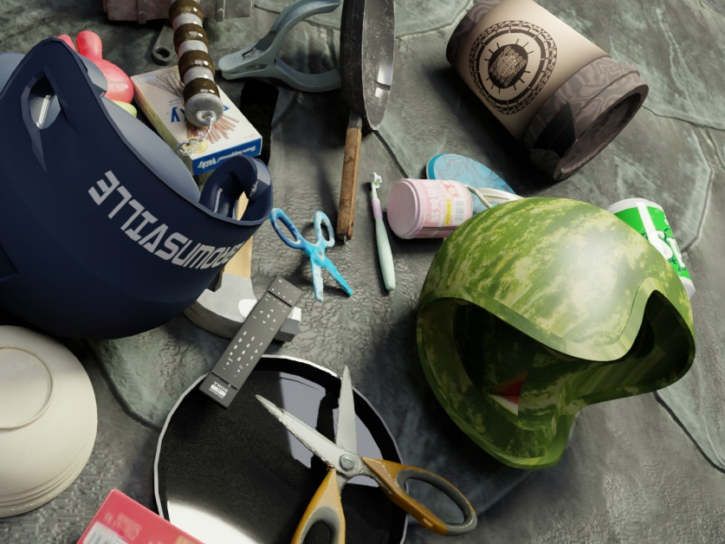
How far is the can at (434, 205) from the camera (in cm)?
90.3
